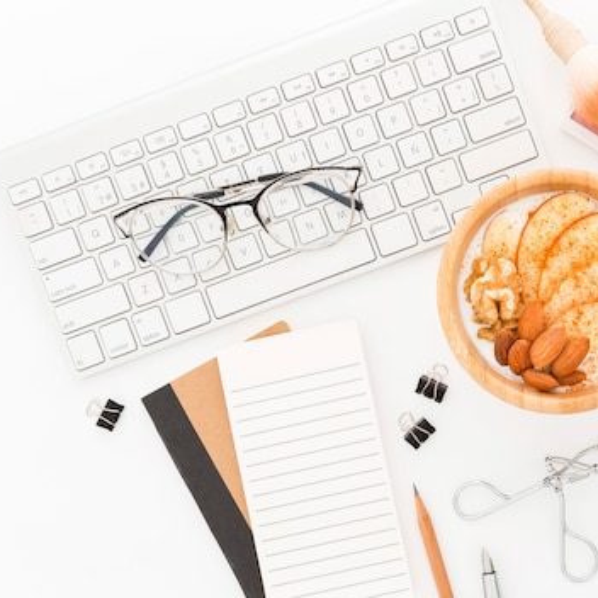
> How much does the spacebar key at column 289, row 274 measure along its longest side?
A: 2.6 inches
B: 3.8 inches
B
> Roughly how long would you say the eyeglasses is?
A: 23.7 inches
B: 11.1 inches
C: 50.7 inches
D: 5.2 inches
D
